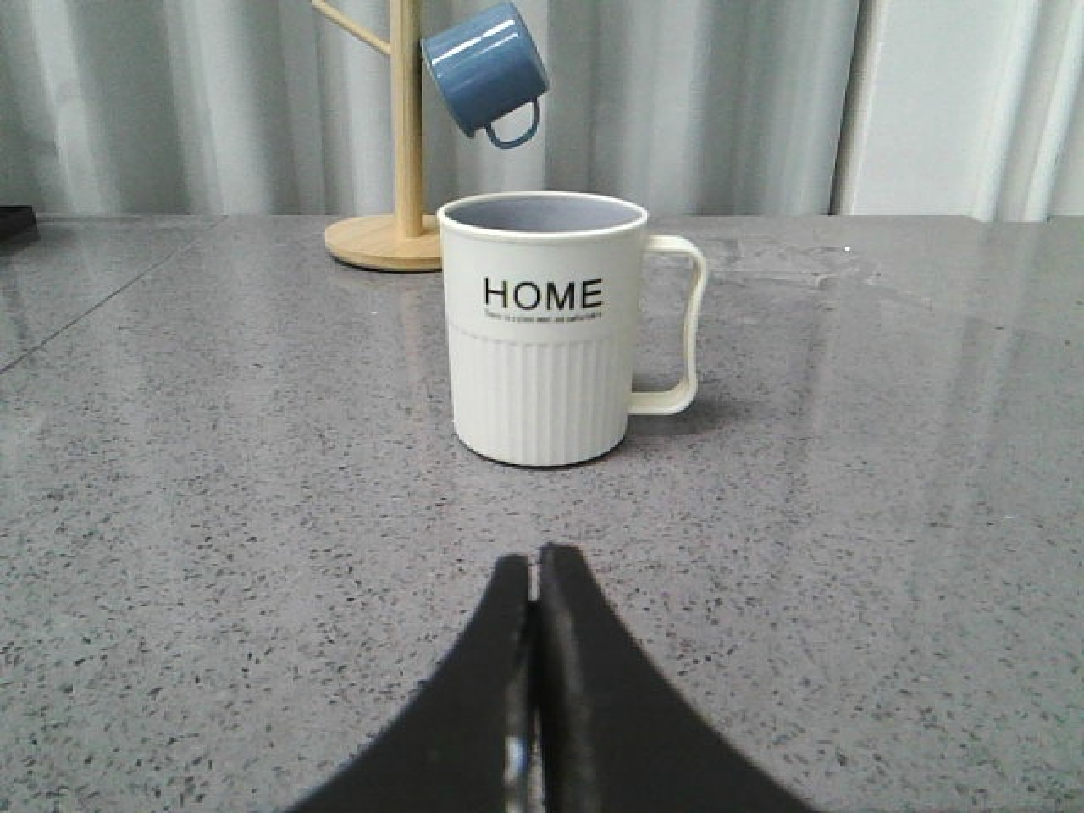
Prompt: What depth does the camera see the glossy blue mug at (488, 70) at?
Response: Approximately 553 millimetres.

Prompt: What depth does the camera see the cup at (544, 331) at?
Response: Approximately 308 millimetres.

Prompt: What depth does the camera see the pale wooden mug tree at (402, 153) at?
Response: Approximately 605 millimetres.

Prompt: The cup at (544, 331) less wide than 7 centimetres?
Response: No

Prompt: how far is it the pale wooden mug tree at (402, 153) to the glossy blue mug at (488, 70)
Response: Roughly 93 millimetres in a straight line.

